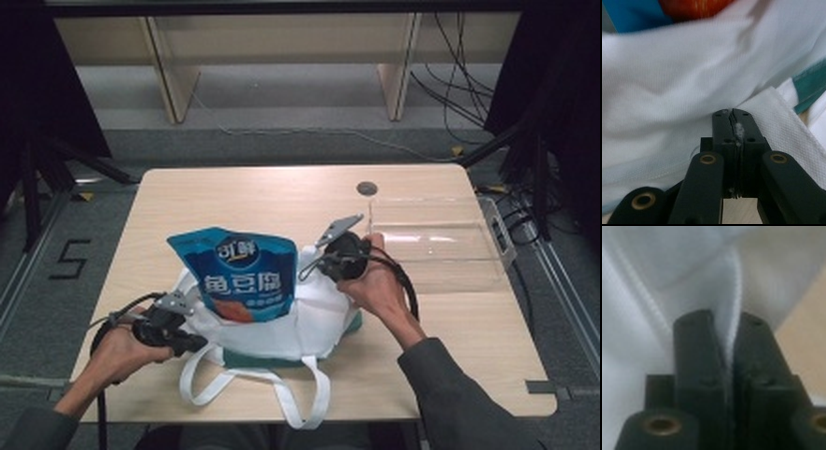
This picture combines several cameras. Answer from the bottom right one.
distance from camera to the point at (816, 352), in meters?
0.206 m

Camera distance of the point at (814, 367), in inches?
8.0 in

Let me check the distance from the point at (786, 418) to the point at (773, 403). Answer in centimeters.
0.3 cm

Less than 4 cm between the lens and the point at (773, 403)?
no

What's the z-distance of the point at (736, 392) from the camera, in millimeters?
85 mm

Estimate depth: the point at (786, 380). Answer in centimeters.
8.0 cm

